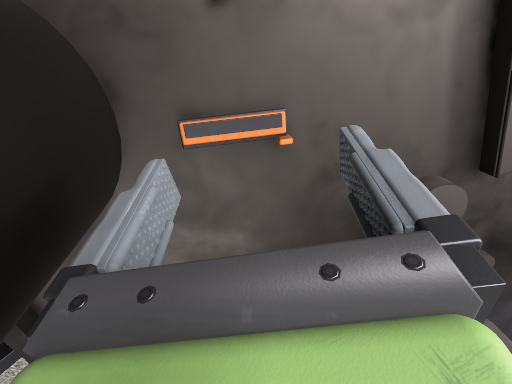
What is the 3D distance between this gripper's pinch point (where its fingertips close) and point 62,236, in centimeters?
14.0

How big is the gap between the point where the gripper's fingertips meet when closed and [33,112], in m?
0.131

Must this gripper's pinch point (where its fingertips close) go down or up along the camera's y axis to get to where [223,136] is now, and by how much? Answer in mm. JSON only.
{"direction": "up", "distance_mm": 40}

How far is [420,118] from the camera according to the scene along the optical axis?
0.300 metres

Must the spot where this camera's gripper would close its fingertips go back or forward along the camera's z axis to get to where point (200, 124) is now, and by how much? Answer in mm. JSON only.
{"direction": "forward", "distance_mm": 106}

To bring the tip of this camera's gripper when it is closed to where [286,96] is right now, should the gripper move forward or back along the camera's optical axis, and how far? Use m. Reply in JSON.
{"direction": "forward", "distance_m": 0.120}

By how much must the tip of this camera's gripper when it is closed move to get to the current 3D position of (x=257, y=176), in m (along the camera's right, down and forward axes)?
(0.003, -0.002, 0.156)

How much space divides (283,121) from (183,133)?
9.9cm

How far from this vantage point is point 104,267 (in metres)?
0.089

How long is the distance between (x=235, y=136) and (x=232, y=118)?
1.8 cm

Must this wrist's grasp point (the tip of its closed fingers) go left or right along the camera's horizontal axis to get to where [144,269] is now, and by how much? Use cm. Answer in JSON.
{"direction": "left", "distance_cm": 2.8}

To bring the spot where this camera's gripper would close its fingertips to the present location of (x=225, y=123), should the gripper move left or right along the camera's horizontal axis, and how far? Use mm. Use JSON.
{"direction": "left", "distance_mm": 28}

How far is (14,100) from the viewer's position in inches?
5.76

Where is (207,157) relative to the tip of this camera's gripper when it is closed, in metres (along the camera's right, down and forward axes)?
(-0.051, -0.022, 0.139)

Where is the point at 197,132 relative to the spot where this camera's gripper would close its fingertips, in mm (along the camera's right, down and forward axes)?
(-55, -42, 109)

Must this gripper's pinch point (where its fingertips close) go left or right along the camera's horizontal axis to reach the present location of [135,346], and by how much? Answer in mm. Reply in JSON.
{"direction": "left", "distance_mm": 24}

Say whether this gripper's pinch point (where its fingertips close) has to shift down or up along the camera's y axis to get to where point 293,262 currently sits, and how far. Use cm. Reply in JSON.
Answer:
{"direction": "down", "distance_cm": 3.2}

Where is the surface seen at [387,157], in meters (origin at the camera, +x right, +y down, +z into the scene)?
(0.053, -0.014, 0.108)

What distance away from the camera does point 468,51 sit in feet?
0.898
